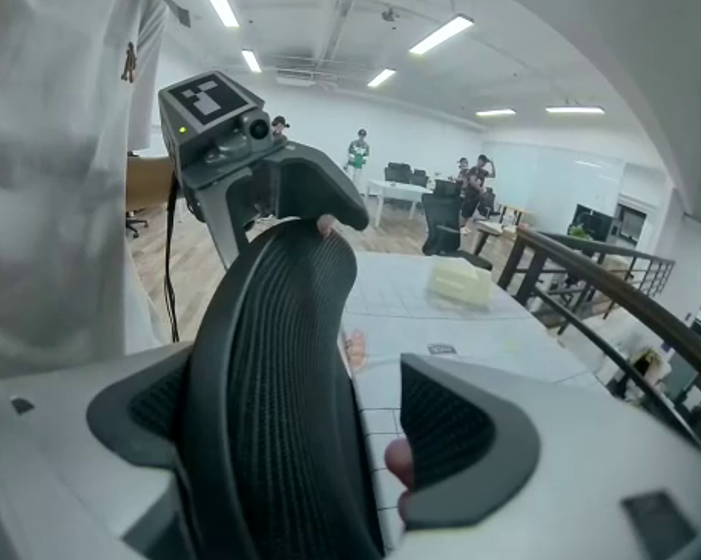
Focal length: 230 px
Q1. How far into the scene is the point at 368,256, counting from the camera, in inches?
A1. 41.8 in

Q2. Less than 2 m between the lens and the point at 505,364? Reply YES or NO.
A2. YES

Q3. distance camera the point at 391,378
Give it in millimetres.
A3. 533 mm

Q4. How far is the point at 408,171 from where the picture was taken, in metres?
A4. 5.422 m

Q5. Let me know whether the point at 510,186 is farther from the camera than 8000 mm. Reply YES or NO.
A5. NO

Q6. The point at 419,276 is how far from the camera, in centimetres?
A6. 98.4 cm

